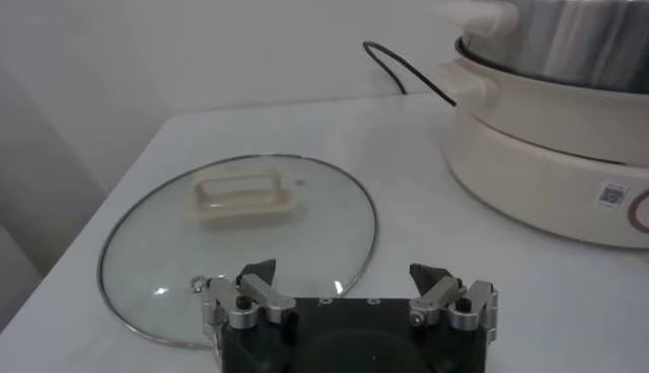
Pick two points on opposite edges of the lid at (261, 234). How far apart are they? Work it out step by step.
True span ≈ 27.4 cm
Edges: (102, 296), (367, 194)
Apparent span = sqrt((367 - 102)^2 + (296 - 194)^2) = 284 px
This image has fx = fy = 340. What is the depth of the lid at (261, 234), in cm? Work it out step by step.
Depth = focal length * true span / apparent span = 340 * 27.4 / 284 = 32.8 cm
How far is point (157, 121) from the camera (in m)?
0.617
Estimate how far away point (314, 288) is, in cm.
28.5
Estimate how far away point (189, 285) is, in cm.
29.0
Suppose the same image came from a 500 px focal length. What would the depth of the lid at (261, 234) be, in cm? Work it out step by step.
Depth = focal length * true span / apparent span = 500 * 27.4 / 284 = 48.2 cm
